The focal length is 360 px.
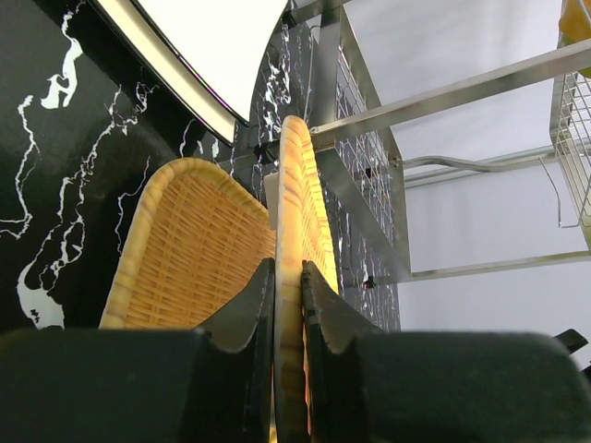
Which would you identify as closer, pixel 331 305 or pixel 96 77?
pixel 331 305

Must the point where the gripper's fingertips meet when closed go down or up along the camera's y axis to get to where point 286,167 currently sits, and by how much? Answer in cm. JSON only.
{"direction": "up", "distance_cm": 4.4}

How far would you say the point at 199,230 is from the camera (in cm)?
26.3

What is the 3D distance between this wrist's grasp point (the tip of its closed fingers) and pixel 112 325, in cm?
9.9

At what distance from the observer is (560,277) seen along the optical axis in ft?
2.50

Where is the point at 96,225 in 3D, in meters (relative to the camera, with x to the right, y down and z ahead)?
(-0.114, 0.000, 0.204)

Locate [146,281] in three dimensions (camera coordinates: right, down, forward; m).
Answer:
(-0.087, 0.033, 0.208)

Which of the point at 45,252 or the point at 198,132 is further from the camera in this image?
the point at 198,132

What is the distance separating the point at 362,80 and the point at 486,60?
0.24m

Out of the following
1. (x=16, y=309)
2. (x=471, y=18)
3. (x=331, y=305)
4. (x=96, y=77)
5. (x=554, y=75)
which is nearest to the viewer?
(x=331, y=305)

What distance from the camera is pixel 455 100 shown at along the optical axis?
31.3 centimetres

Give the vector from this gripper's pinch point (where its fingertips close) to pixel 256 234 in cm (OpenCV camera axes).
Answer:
(-3.4, -1.0, 17.3)

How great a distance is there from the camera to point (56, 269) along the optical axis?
18.1cm

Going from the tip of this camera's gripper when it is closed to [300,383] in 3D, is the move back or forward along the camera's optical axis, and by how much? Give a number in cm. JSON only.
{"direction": "back", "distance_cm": 5.0}

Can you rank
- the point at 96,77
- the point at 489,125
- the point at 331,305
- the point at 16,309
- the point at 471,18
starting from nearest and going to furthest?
the point at 331,305 < the point at 16,309 < the point at 96,77 < the point at 471,18 < the point at 489,125

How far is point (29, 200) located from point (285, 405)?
162 mm

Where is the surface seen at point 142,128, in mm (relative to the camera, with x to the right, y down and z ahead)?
(-106, -66, 246)

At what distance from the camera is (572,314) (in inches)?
28.74

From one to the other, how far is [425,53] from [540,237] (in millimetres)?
496

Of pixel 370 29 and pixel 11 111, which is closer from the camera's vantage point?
pixel 11 111

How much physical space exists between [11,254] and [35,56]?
10.6 cm

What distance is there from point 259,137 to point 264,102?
0.169ft

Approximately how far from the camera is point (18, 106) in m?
0.18

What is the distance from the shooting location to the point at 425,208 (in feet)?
3.15

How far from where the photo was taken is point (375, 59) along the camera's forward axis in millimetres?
657

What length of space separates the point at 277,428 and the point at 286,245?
0.06m

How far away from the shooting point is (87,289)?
0.19 m
